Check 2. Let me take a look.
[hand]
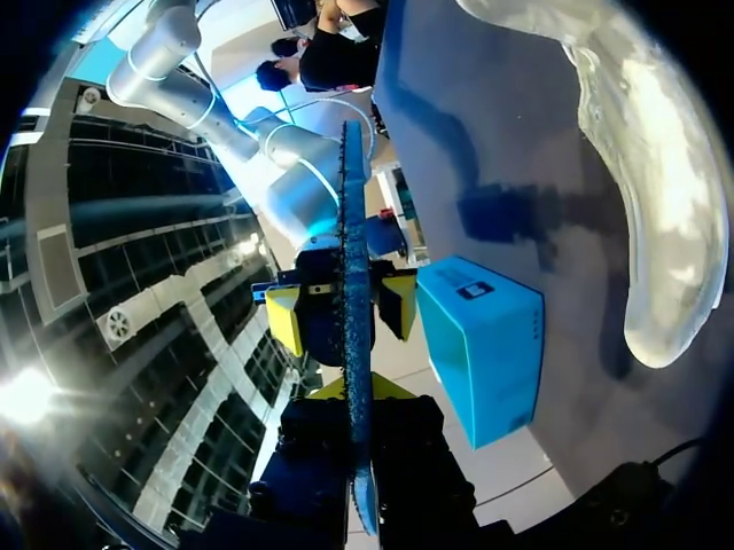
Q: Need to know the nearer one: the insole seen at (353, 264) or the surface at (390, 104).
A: The insole seen at (353, 264).
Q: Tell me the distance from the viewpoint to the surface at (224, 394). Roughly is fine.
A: 4.0 meters.
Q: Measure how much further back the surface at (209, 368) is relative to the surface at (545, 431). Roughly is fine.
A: 3.6 meters.
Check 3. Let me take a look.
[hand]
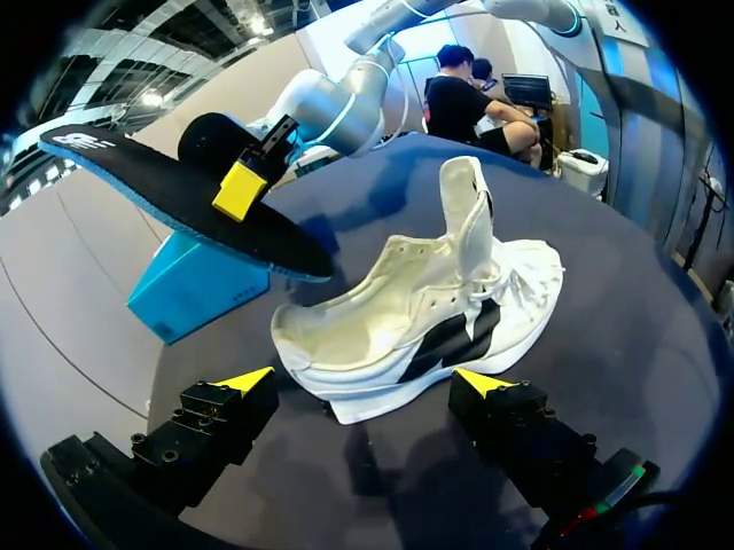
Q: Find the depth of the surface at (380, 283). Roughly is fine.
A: 0.2 meters.
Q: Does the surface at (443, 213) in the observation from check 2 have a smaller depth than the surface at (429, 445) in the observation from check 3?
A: No.
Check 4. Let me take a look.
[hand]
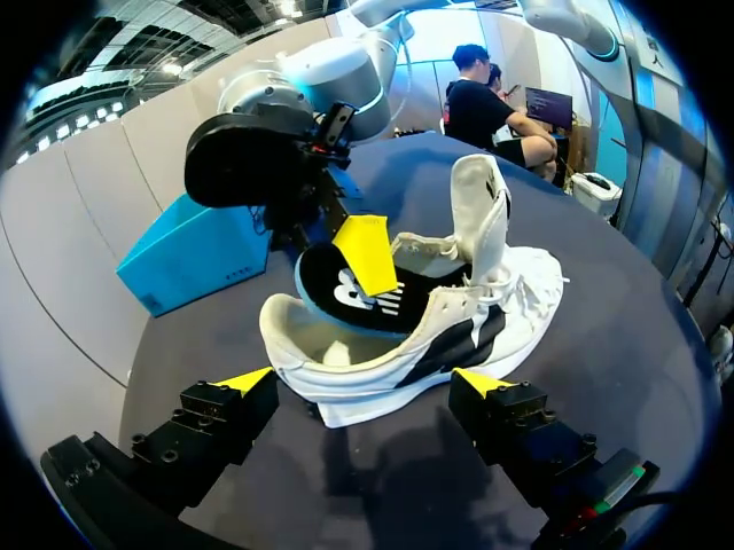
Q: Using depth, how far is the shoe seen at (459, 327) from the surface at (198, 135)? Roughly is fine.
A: 0.2 meters.
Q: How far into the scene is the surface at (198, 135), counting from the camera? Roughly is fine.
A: 0.1 meters.
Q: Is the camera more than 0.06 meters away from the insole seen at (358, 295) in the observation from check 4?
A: Yes.
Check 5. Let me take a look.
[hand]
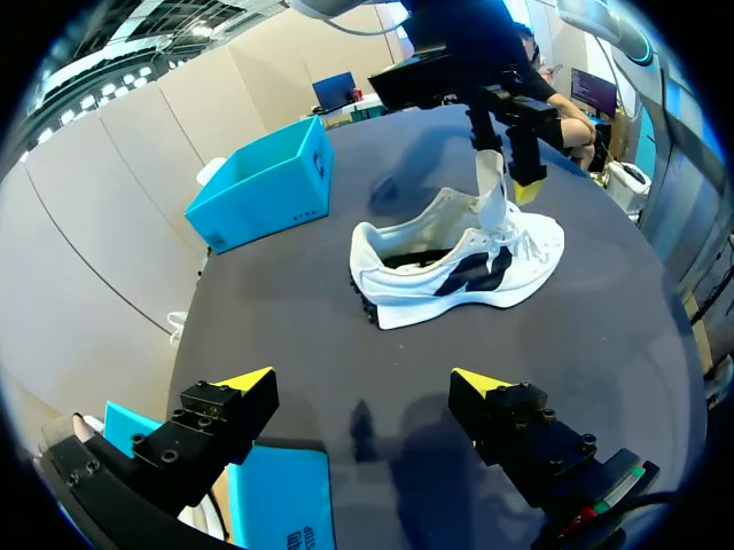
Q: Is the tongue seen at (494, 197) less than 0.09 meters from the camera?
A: No.
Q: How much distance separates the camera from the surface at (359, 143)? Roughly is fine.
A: 0.7 meters.
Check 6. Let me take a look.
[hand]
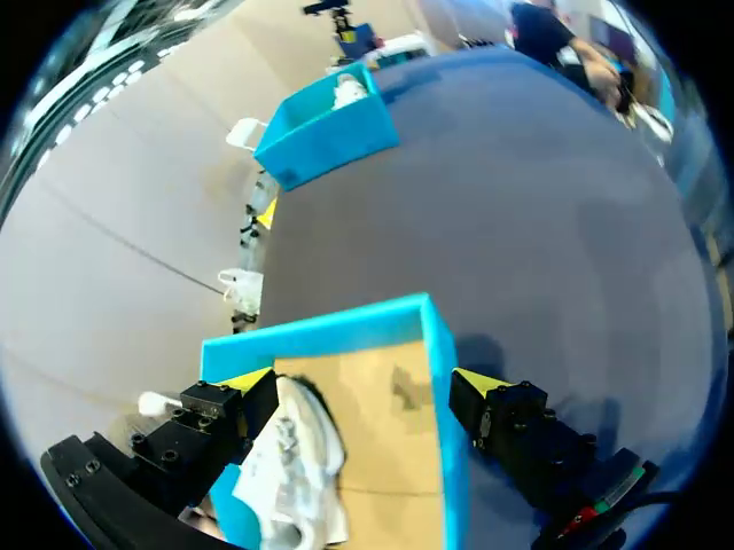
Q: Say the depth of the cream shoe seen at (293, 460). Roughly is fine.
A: 0.2 meters.
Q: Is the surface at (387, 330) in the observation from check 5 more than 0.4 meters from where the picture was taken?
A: No.
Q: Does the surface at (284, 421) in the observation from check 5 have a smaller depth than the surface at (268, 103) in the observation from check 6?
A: Yes.
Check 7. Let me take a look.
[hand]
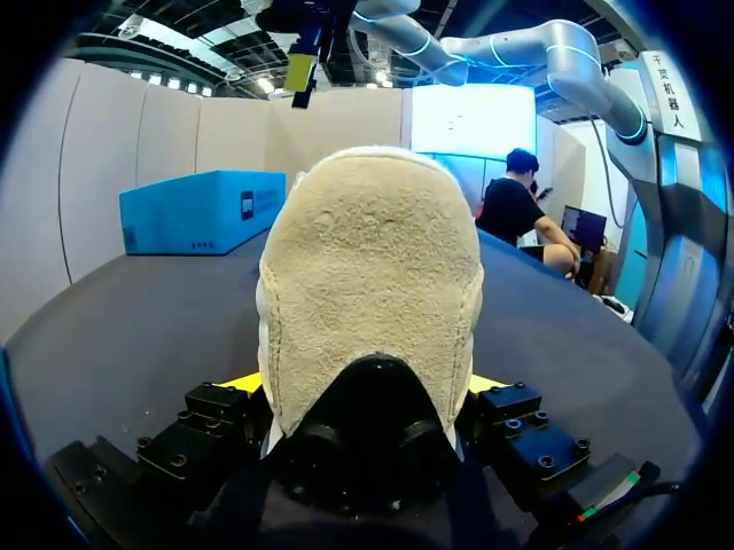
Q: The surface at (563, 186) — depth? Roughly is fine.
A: 1.8 meters.
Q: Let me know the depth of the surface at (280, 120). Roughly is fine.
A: 2.1 meters.
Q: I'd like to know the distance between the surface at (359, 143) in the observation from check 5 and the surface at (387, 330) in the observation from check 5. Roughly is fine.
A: 0.6 meters.
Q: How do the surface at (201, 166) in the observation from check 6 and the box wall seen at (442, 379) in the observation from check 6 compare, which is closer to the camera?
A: The box wall seen at (442, 379) in the observation from check 6.
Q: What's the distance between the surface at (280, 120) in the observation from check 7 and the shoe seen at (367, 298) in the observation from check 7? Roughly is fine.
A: 2.9 meters.
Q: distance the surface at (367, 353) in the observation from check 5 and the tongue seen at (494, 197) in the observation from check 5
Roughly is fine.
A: 0.2 meters.
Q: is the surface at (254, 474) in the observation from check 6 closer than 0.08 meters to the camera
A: No.
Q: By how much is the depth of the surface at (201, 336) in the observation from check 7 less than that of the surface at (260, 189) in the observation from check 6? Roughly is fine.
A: 2.1 meters.
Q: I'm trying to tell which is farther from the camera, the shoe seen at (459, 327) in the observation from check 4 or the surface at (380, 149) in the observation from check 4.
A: The surface at (380, 149) in the observation from check 4.
